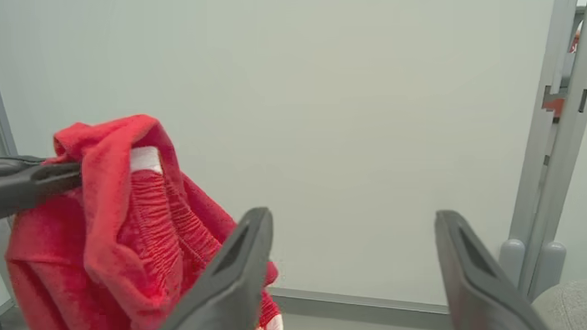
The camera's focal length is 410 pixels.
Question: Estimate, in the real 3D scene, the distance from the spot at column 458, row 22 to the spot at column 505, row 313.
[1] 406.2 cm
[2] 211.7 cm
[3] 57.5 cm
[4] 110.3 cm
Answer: 3

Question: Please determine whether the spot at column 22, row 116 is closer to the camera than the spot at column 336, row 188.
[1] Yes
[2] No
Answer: 2

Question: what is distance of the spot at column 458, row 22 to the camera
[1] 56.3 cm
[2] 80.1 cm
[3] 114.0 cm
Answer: 1

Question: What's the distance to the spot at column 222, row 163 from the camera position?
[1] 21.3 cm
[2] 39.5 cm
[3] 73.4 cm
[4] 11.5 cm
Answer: 3

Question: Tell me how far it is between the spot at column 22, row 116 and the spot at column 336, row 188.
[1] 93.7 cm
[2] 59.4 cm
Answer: 2

